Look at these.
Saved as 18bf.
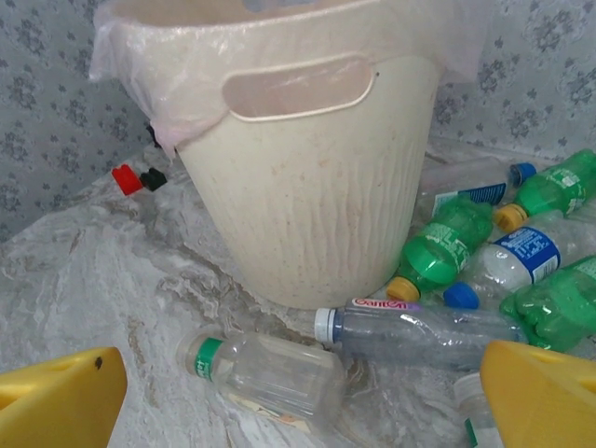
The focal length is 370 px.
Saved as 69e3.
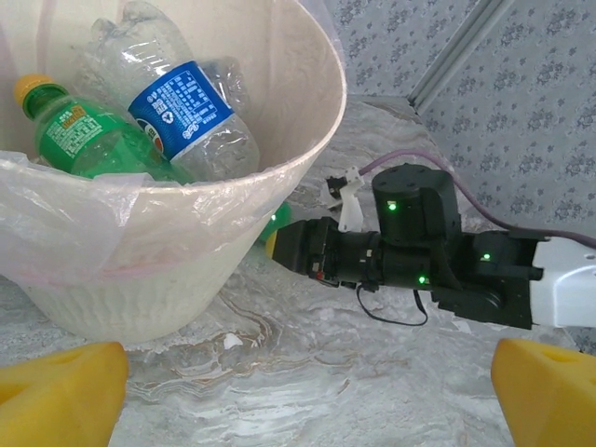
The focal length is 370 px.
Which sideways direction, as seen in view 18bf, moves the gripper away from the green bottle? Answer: Left.
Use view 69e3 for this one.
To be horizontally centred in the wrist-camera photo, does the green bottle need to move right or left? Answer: Right.
